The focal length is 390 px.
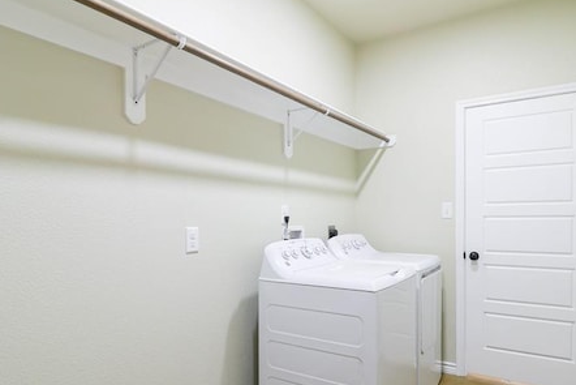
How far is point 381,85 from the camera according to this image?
10.7ft

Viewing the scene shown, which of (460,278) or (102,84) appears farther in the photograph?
(460,278)

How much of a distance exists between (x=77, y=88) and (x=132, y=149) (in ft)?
0.93

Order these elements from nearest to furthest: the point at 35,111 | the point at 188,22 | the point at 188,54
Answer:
1. the point at 35,111
2. the point at 188,54
3. the point at 188,22

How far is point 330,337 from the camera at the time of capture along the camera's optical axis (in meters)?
1.71

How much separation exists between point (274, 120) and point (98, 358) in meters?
1.55

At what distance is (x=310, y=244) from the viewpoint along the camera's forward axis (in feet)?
7.43

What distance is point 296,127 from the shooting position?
2519mm

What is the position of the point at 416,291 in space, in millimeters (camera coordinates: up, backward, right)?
(-554, -2105, 715)

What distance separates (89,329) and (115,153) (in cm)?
67

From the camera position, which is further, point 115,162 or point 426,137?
point 426,137

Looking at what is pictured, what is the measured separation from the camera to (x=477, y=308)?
272 cm

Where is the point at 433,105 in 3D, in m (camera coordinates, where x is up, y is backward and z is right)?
(0.66, -3.01, 1.11)

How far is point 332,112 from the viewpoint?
88.7 inches

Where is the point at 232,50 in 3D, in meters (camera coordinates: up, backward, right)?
(0.74, -2.11, -0.29)

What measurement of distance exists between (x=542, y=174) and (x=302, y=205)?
5.28 feet

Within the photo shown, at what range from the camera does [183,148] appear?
1799 millimetres

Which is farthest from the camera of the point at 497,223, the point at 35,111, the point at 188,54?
the point at 497,223

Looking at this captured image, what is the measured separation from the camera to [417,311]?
2107 millimetres

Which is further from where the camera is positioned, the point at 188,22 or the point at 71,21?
the point at 188,22

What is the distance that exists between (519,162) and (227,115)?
201 centimetres

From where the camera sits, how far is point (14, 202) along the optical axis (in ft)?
4.04

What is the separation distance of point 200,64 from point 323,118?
996 mm
